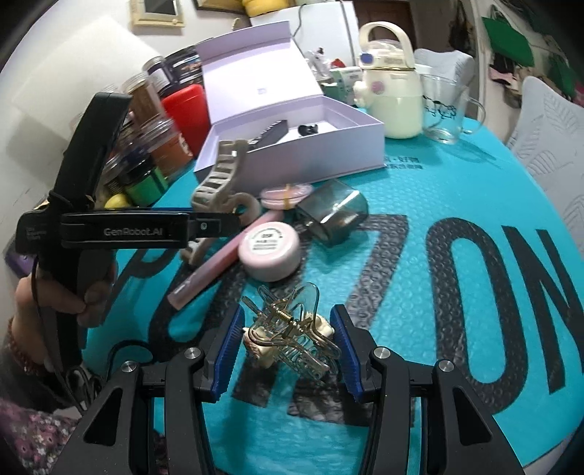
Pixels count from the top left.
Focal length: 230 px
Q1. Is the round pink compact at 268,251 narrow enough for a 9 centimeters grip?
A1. Yes.

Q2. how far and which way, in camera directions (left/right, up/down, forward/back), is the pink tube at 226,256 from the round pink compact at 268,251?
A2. 3.8 centimeters to the left, then 0.4 centimeters down, then 2.1 centimeters forward.

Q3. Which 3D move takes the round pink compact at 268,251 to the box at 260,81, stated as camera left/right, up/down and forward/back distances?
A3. 4.1 centimeters to the left, then 33.9 centimeters up, then 19.4 centimeters forward.

